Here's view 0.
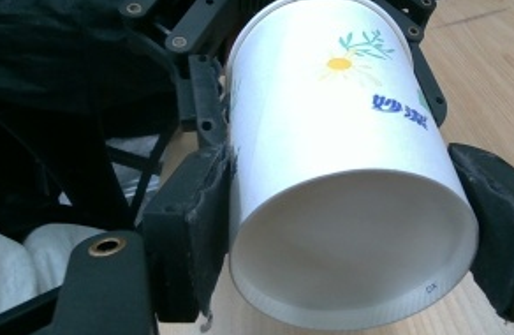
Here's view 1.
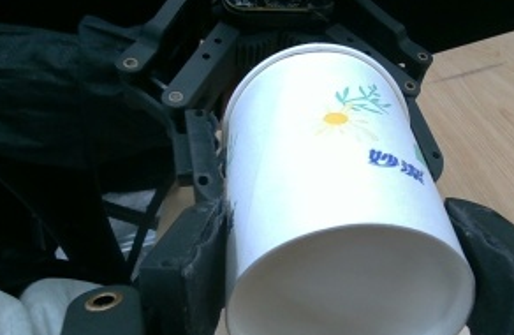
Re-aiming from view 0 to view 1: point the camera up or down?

Up

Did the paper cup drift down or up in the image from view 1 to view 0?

Up

